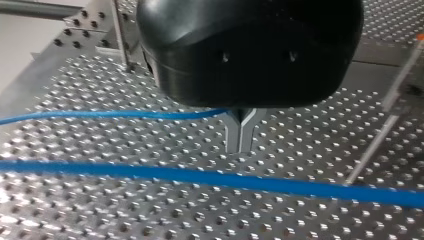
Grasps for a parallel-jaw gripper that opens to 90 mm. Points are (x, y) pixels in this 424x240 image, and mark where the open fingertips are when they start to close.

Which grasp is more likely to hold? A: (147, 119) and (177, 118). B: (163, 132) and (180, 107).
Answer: B

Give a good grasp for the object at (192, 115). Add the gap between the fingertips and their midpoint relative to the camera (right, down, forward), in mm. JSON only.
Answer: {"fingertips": [[166, 128], [175, 110]], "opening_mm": 29, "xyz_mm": [-50, -9, 348]}

